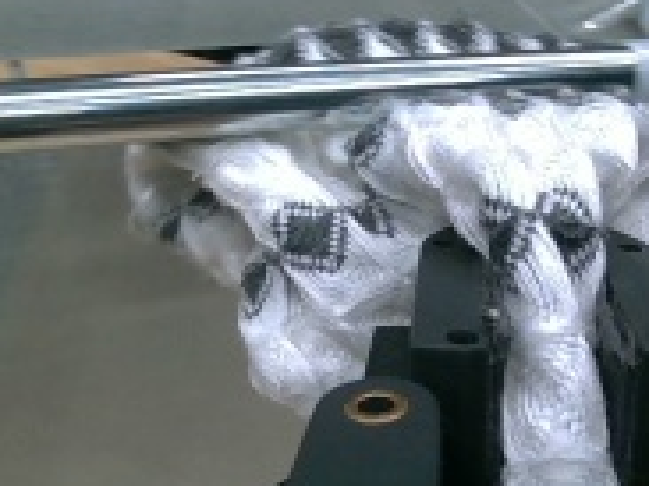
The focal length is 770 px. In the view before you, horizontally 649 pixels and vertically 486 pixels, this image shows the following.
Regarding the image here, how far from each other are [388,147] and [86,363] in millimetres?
295

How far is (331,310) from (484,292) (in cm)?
2.6

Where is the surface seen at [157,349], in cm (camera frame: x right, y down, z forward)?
(-7.3, 4.9, 36.8)

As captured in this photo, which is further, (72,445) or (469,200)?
(72,445)

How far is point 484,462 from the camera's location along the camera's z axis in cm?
7.7

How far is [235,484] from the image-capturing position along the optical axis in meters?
0.30

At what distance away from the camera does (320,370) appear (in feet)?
0.35

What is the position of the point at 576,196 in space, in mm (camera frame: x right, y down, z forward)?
(29, -5, 87)

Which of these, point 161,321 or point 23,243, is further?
point 23,243

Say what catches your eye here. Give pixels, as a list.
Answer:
- white rope [498, 246]

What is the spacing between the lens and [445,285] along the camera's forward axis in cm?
8.7

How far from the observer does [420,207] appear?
10.1 centimetres

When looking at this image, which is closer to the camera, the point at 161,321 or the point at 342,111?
the point at 342,111

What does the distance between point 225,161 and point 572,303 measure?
5.0cm

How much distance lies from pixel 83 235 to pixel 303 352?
0.37m

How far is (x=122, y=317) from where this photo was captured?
1.278 feet

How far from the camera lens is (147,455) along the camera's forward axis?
0.32 metres

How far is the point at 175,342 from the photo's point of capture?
0.37 m
